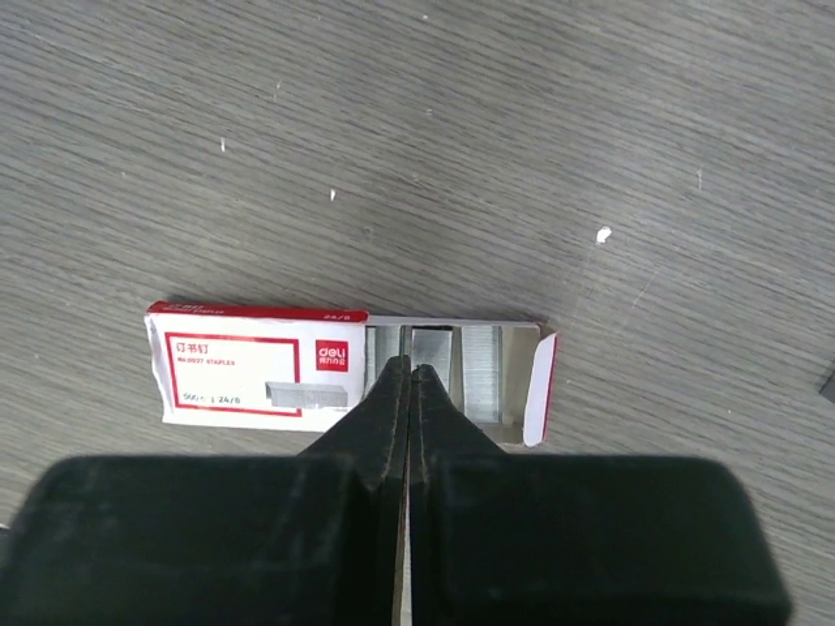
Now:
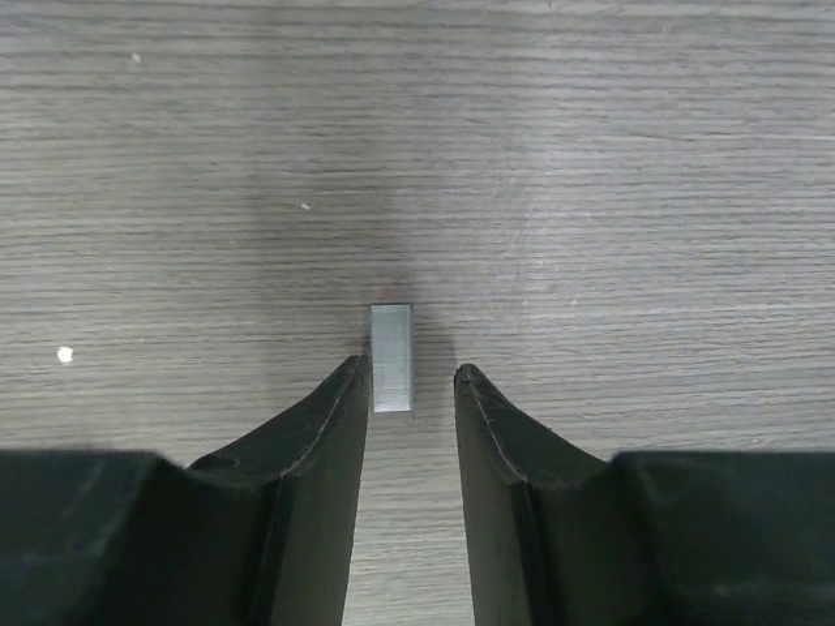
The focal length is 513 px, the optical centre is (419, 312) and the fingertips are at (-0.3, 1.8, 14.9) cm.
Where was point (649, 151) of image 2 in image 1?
out of view
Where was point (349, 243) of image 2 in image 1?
out of view
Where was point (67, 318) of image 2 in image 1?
[628, 202]
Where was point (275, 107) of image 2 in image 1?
out of view
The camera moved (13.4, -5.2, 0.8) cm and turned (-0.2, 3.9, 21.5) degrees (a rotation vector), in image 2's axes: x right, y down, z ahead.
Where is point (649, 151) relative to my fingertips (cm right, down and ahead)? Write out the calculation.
Same point in image 1: out of view, so can't triangulate
Estimated depth ≈ 14.6 cm
Right of the camera = (x - centre x) * depth / focal length = (649 - 419) * 14.6 / 513 = 6.5 cm
Down from the camera = (y - centre y) * depth / focal length = (151 - 312) * 14.6 / 513 = -4.6 cm
From the fingertips = (right, down, depth) - fingertips = (6.5, -4.6, 14.6) - (-0.3, 1.8, 14.9) = (6.8, -6.4, -0.3) cm
Between the fingers? no
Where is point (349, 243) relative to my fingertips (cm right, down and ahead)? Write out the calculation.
Same point in image 1: out of view, so can't triangulate
Estimated depth ≈ 14.5 cm
Right of the camera = (x - centre x) * depth / focal length = (349 - 419) * 14.5 / 513 = -2.0 cm
Down from the camera = (y - centre y) * depth / focal length = (243 - 312) * 14.5 / 513 = -2.0 cm
From the fingertips = (right, down, depth) - fingertips = (-2.0, -2.0, 14.5) - (-0.3, 1.8, 14.9) = (-1.7, -3.8, -0.4) cm
Between the fingers? no
